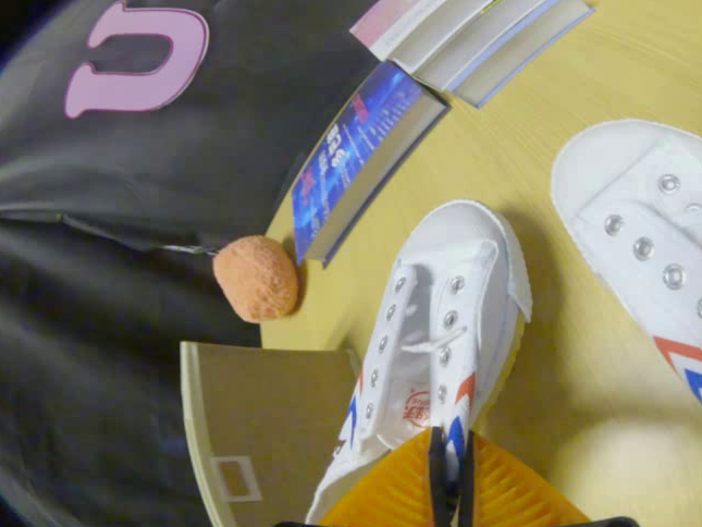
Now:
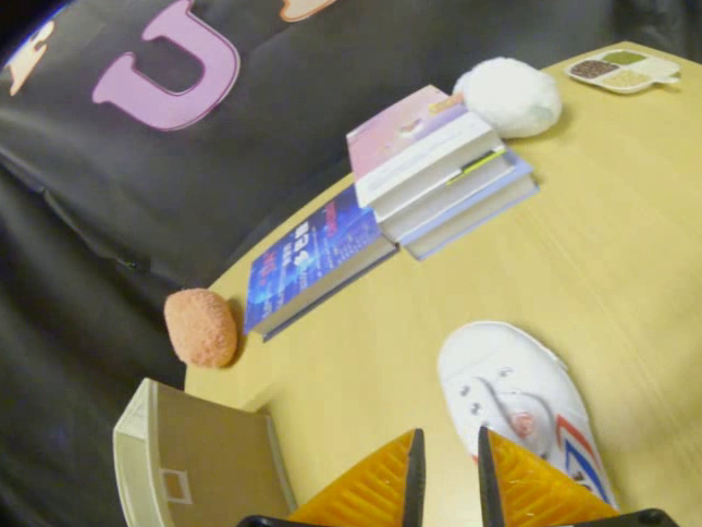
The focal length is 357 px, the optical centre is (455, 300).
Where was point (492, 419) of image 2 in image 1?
[675, 257]
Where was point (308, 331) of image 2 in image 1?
[370, 235]
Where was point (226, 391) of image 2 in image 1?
[301, 336]
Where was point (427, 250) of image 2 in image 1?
[485, 93]
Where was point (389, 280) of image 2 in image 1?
[448, 142]
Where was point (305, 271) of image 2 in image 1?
[345, 167]
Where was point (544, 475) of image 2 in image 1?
on the gripper
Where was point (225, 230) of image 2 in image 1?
[260, 177]
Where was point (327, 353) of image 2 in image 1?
[397, 251]
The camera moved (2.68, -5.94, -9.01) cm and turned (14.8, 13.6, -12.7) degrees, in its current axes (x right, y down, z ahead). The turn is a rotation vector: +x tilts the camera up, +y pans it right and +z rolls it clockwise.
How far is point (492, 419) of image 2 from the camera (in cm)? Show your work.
Match in image 1: (675, 257)
Lens distortion: too large to triangulate
Estimated depth ≈ 21.7 cm
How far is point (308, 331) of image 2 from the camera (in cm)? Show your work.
Match in image 1: (370, 235)
Lens distortion: too large to triangulate
Estimated depth ≈ 42.6 cm
